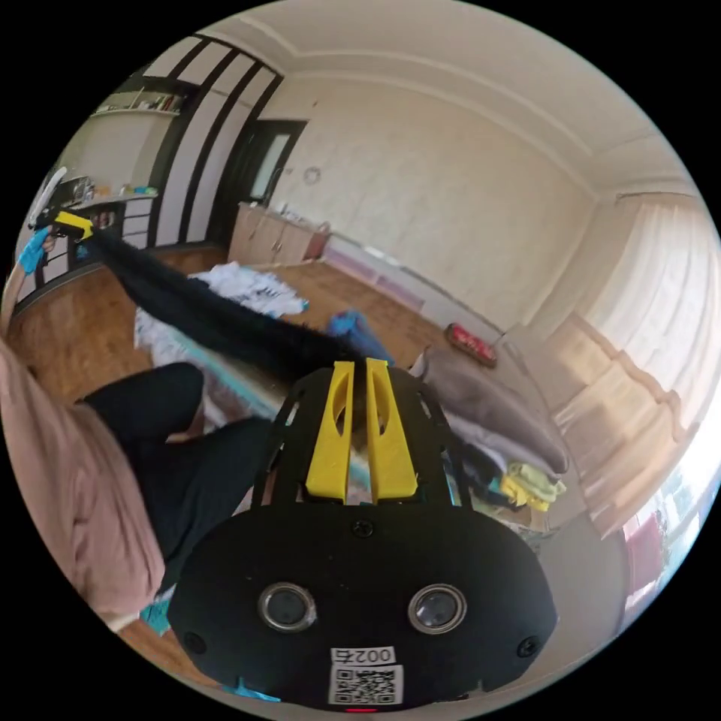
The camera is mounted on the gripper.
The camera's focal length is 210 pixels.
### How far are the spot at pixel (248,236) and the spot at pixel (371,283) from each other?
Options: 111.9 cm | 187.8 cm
187.8 cm

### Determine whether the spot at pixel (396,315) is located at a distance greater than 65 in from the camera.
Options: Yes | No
Yes

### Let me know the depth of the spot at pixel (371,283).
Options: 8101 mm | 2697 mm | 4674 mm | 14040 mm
2697 mm

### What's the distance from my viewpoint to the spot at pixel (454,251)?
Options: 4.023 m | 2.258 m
2.258 m

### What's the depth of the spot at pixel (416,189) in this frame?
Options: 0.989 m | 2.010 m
2.010 m

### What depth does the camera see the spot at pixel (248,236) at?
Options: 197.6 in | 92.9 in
92.9 in

